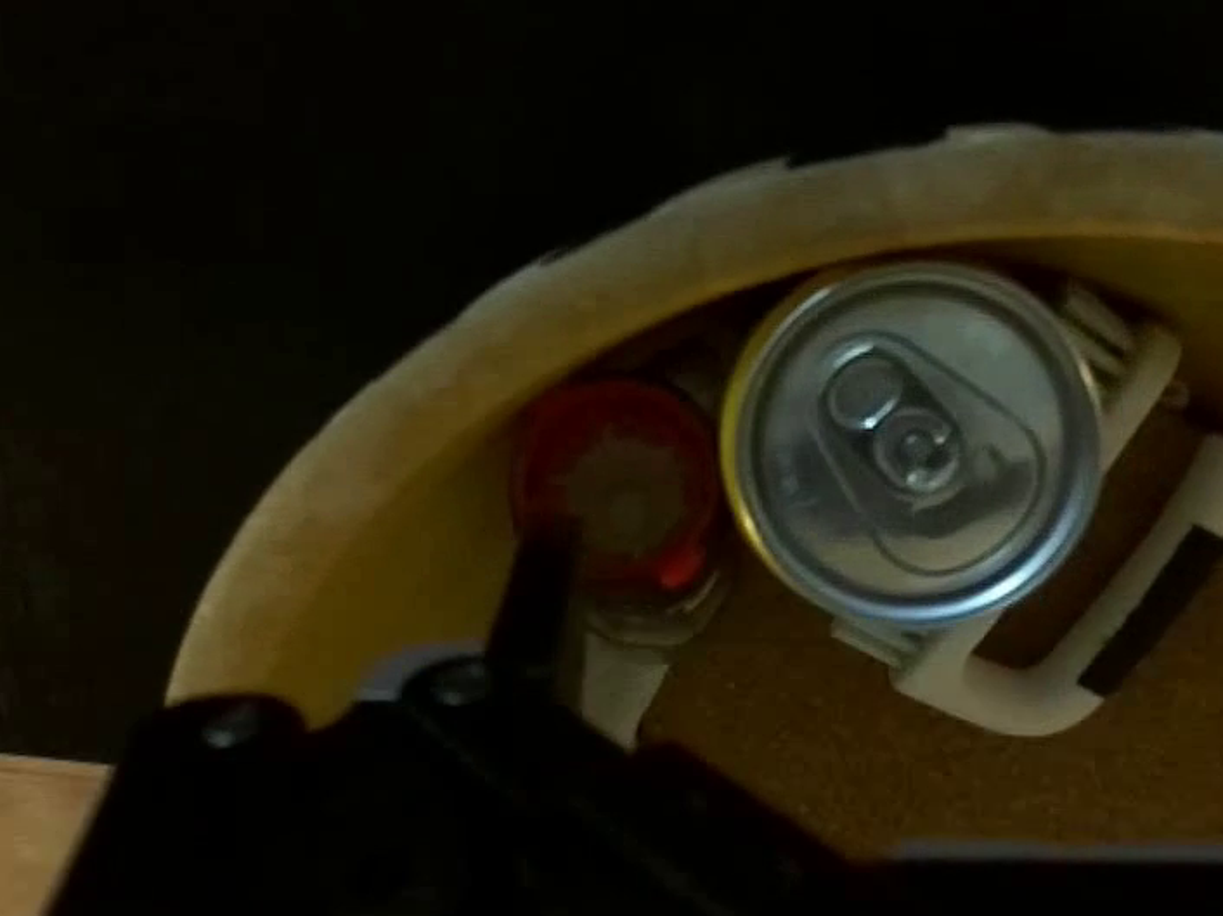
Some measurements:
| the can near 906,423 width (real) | 56 millimeters. |
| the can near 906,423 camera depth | 186 millimeters. |
